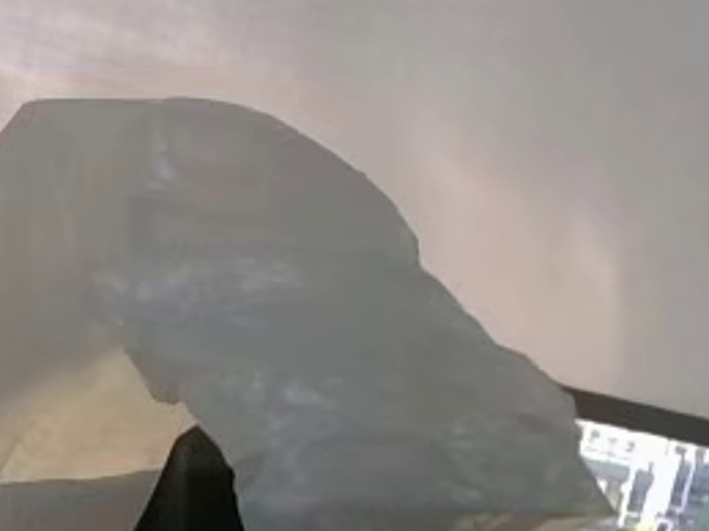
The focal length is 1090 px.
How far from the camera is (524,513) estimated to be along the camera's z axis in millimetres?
70

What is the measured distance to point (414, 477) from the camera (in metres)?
0.07

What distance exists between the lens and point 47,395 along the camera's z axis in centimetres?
11.9

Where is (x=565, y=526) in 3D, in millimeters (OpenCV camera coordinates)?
(13, 17, 71)

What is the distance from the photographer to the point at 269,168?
105 mm

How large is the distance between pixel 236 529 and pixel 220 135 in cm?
5.0

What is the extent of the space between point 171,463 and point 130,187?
1.58 inches

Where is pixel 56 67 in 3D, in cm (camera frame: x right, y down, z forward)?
(-21.2, -14.2, 76.4)

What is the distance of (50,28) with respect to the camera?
2.494 ft

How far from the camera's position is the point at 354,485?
68mm

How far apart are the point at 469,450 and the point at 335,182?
0.134 feet

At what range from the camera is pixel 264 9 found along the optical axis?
0.85 metres

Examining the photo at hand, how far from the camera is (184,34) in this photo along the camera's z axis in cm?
81.5

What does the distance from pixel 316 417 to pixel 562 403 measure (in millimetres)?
17

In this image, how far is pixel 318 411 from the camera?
73 mm

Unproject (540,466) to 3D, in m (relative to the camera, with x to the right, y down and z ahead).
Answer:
(0.012, 0.013, 0.072)
